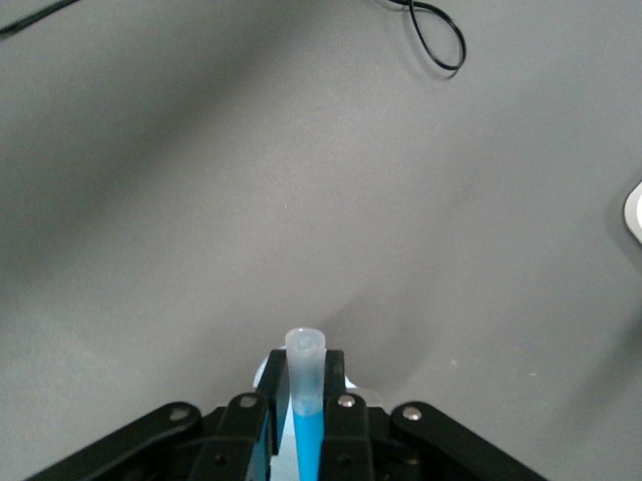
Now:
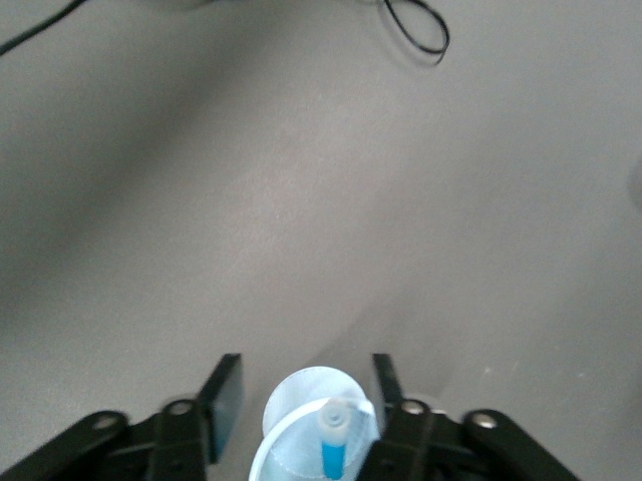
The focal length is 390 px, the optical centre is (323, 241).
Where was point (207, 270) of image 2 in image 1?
[216, 248]
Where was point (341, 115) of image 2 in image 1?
[354, 118]
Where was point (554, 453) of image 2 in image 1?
[498, 437]
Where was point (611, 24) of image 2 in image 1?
[619, 57]
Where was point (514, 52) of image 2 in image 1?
[524, 74]
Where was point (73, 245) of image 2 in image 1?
[97, 212]
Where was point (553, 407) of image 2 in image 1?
[504, 399]
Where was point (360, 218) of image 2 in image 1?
[360, 217]
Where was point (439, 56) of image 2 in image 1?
[454, 71]
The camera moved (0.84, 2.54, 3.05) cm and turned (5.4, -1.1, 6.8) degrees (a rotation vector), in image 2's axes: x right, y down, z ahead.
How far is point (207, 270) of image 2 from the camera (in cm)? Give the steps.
Same point in image 1: (216, 248)
Lens distortion: small
Corrected for the turn = (216, 248) rotated by (-5.4, 1.1, -6.8) degrees = (227, 297)
Shift in y = 297 - 270 = 27 px
Pixels from centre = 297 - 241 = 56 px
Depth = (focal length × move down - pixels from centre × move ahead) / shift = (390 × 2.54 - 56 × 3.05) / 27 = (990.6 - 170.8) / 27 = 819.8 / 27 = 30.4 cm
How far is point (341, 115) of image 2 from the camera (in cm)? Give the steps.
Same point in image 1: (354, 118)
Lens distortion: small
Corrected for the turn = (354, 118) rotated by (-5.4, 1.1, -6.8) degrees = (348, 154)
Shift in y = 154 - 115 = 39 px
Pixels from centre = 154 - 241 = -87 px
Depth = (focal length × move down - pixels from centre × move ahead) / shift = (390 × 2.54 - (-87) × 3.05) / 39 = (990.6 - (-265.35)) / 39 = 1255.95 / 39 = 32.2 cm
